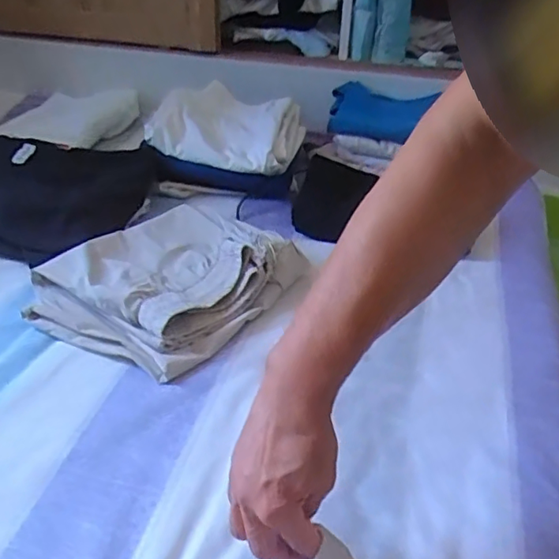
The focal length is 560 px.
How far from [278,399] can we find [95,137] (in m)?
0.88

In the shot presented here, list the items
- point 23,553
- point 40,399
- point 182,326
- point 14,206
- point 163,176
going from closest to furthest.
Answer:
point 23,553
point 40,399
point 182,326
point 14,206
point 163,176

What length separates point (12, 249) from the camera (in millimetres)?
773

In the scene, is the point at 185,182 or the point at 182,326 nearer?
the point at 182,326

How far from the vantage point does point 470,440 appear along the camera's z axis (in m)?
0.55

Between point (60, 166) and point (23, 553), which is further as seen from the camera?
point (60, 166)

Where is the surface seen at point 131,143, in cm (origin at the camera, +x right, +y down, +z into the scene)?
(-28.5, -26.2, 107.6)

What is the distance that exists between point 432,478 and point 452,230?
0.26 meters

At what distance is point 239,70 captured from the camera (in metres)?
1.03

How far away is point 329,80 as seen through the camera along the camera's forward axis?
39.63 inches

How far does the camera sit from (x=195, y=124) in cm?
92.6

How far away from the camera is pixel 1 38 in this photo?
3.698ft

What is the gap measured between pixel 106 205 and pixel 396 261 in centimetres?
58.9

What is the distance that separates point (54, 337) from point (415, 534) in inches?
17.33

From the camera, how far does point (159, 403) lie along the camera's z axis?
573mm

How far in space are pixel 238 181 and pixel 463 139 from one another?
0.58 metres

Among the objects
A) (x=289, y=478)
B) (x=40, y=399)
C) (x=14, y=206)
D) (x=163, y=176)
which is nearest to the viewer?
(x=289, y=478)

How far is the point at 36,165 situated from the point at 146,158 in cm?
16.5

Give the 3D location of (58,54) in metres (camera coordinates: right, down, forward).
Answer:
(-0.460, -0.468, 1.161)

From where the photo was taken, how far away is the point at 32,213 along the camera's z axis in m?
0.79

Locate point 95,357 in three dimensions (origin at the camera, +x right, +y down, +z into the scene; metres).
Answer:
(-0.205, 0.087, 0.625)

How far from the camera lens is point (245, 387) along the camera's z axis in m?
0.60

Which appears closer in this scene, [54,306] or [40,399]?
[40,399]
